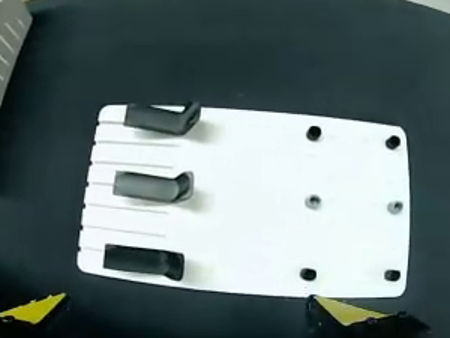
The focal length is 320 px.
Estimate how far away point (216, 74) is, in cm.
29.8
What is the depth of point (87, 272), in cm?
27.5
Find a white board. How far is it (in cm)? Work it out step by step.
Pixel: (243, 203)
Edges: (239, 293), (255, 111)
Span in pixels = √((255 − 239)² + (293 − 111)²) = 183 px
True span ≈ 15.9 cm
Depth = focal length × true span / span in pixels = 320 × 15.9 / 183 = 27.8 cm
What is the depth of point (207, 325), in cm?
25.3
